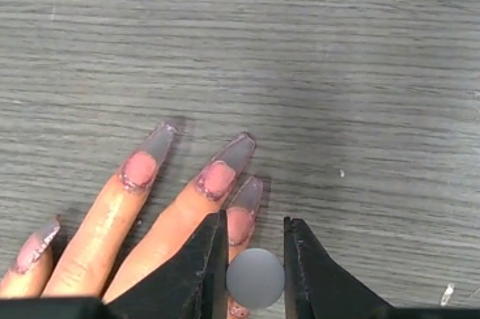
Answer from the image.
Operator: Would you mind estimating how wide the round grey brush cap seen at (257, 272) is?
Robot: The breadth of the round grey brush cap seen at (257, 272) is about 0.014 meters.
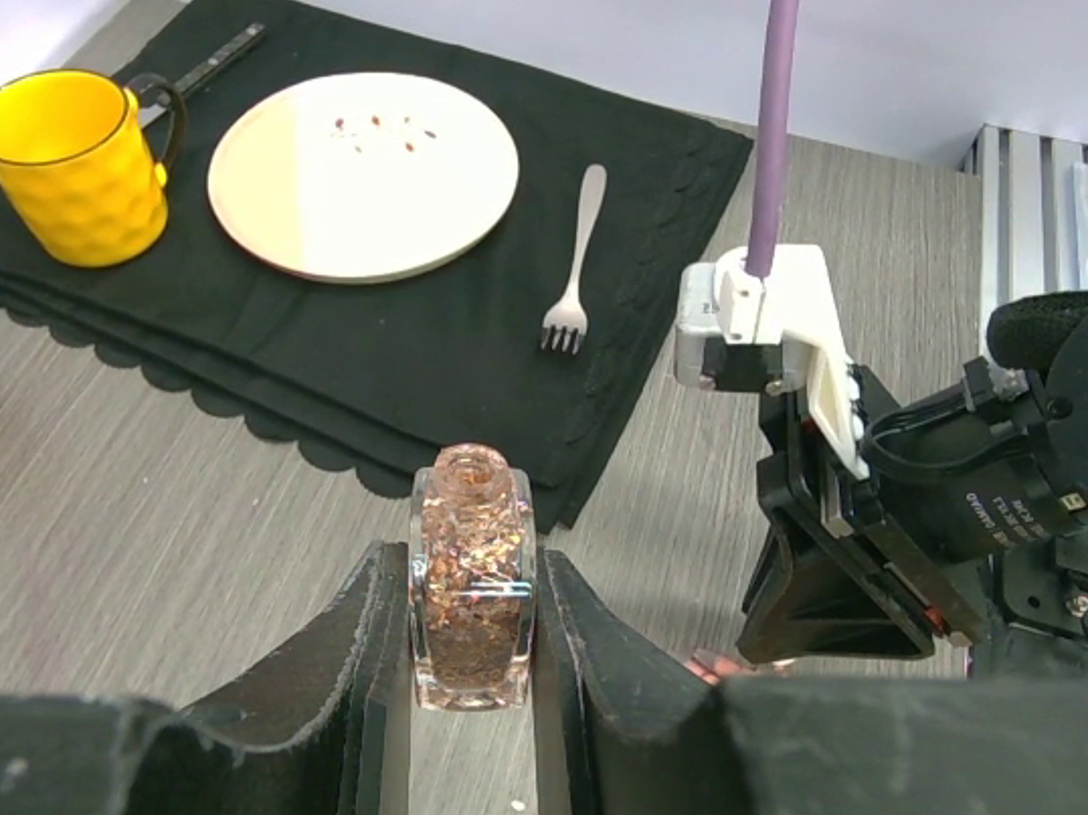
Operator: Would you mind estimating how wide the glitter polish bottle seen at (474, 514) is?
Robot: The breadth of the glitter polish bottle seen at (474, 514) is about 0.019 meters.
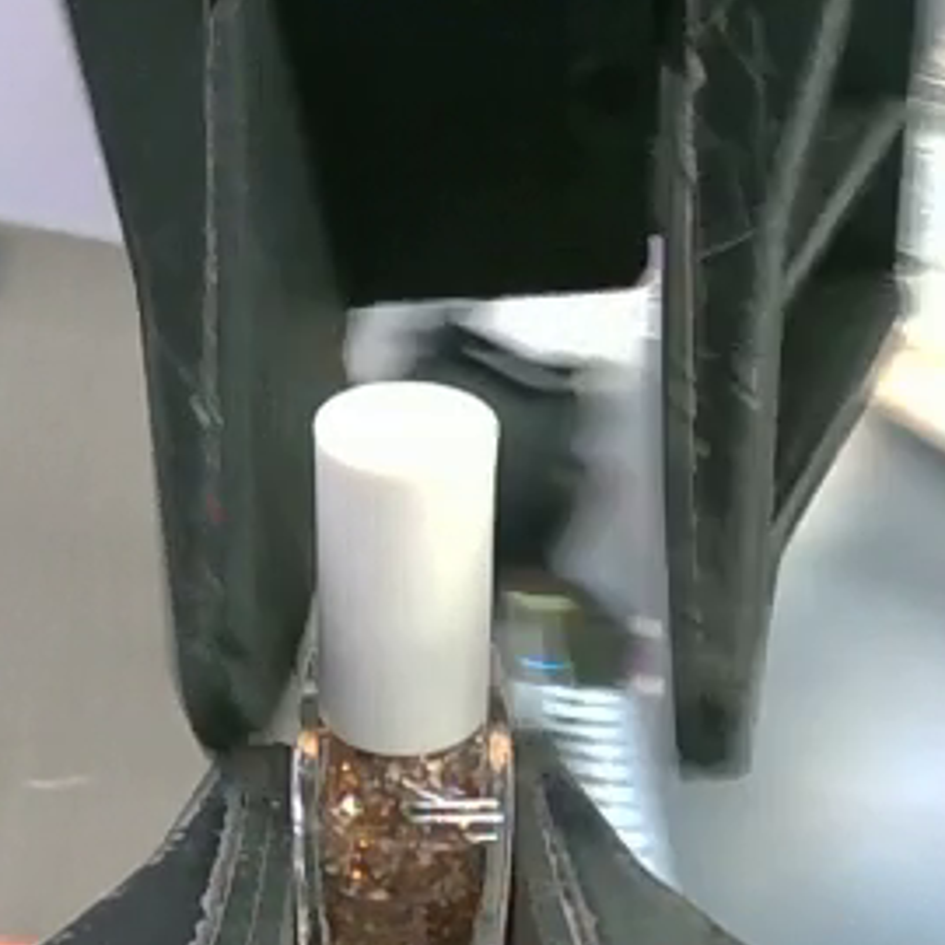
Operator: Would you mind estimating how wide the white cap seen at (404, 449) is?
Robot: The breadth of the white cap seen at (404, 449) is about 0.015 meters.
